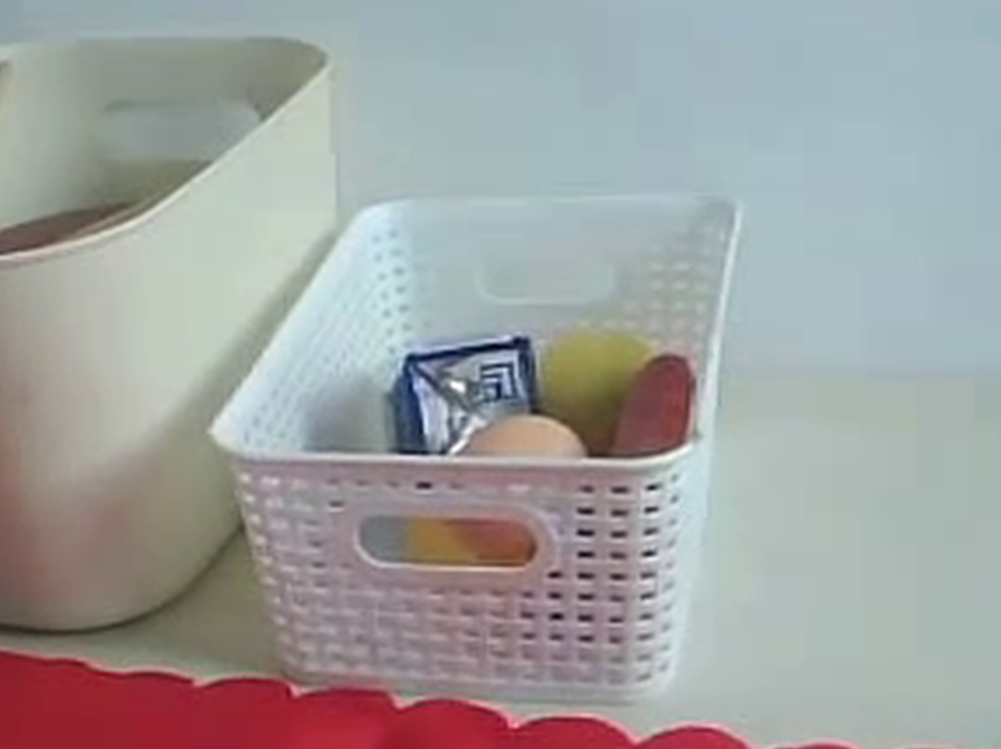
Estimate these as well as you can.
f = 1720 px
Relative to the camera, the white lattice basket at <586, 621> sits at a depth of 51.5 centimetres.
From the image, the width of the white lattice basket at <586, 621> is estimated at 14.9 centimetres.
